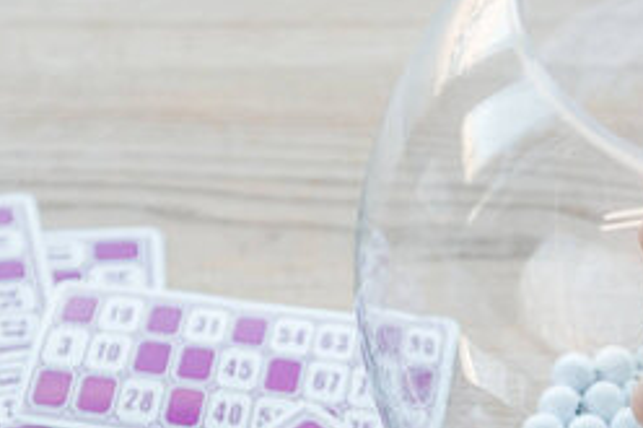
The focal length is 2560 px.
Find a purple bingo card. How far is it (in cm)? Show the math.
Pixel: (208, 367)
Edges: (27, 367), (452, 367)
Size in pixels = 452 − 27 = 425 px
Physical size ≈ 15.5 cm
Depth = focal length × physical size / size in pixels = 2560 × 15.5 / 425 = 93.4 cm
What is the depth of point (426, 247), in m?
0.824
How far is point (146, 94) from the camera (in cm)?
103.7
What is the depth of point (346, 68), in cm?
104.8
